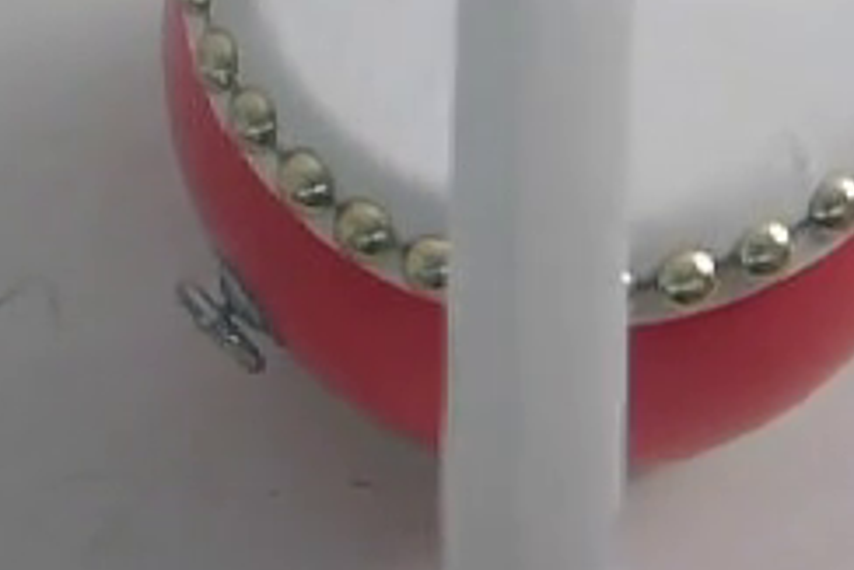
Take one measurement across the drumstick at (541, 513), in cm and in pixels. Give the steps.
Real span ≈ 1.1 cm
Endpoints: (446, 511), (617, 516)
Apparent span = √((617 − 446)² + (516 − 511)²) = 171 px
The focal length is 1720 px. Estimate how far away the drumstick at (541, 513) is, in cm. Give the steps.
Distance from the camera = focal length × real span ÷ apparent span = 1720 × 1.1 ÷ 171 = 11.1 cm
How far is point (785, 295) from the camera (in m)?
0.261
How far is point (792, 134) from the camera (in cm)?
24.9
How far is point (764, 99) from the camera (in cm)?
25.0
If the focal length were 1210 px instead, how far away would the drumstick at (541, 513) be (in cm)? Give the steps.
Distance from the camera = focal length × real span ÷ apparent span = 1210 × 1.1 ÷ 171 = 7.8 cm
